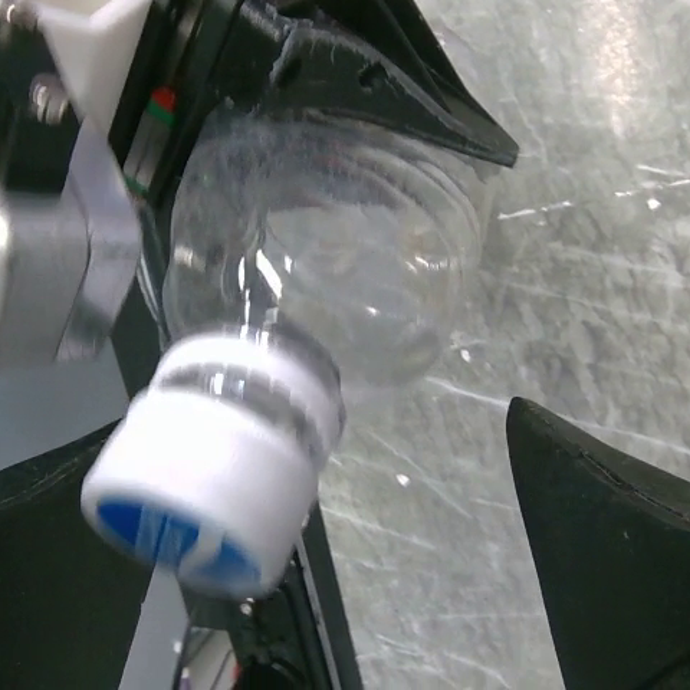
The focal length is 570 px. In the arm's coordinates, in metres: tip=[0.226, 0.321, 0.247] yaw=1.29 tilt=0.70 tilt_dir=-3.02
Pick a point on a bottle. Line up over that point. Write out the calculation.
Bottle: pixel (212, 473)
Going straight down, the gripper lands at: (474, 289)
Error right in the image ≈ 0.012 m (measured in the arm's xy plane; from this camera angle, the point appears left of the landing spot)
Error up in the image ≈ 0.020 m (measured in the arm's xy plane; from this camera angle, the point appears below the landing spot)
Image right, in the arm's axes = (cos(yaw), sin(yaw)) = (cos(1.29), sin(1.29)) = (0.277, 0.961)
Image up, in the arm's axes = (-sin(yaw), cos(yaw)) = (-0.961, 0.277)
Move = error right · image right + error up · image up = 0.012 · (0.277, 0.961) + 0.020 · (-0.961, 0.277) = (-0.016, 0.017) m
Goal = tip + move = (0.226, 0.321) + (-0.016, 0.017) = (0.210, 0.338) m
Length of the move = √((-0.016)² + 0.017²) = 0.023 m
Lined up before moving (within 0.02 m)? 0.023 ≥ 0.02, so no
